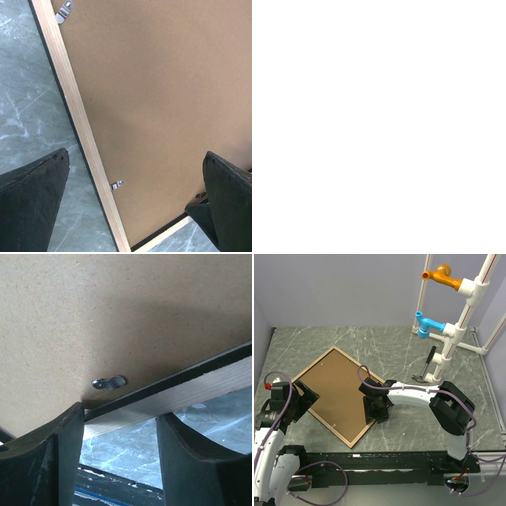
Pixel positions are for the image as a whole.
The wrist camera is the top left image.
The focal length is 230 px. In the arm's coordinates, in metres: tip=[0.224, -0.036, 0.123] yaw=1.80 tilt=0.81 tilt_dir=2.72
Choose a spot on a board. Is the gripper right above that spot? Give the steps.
Board: pixel (170, 78)
Spot straight below the gripper: (85, 120)
Offset right in the image ≈ 0.108 m
Offset up in the image ≈ 0.040 m
Image right, in the arm's axes = (cos(yaw), sin(yaw)) = (cos(1.80), sin(1.80)) = (-0.227, 0.974)
Image up, in the arm's axes = (-sin(yaw), cos(yaw)) = (-0.974, -0.227)
Move = offset right * image right + offset up * image up = 0.108 * (-0.227, 0.974) + 0.040 * (-0.974, -0.227) = (-0.063, 0.096) m
New position = tip + move = (0.224, -0.036) + (-0.063, 0.096) = (0.161, 0.060) m
Distance to move = sqrt((-0.063)^2 + 0.096^2) = 0.115 m
Lined up (within 0.02 m)? 0.115 >= 0.02, so no
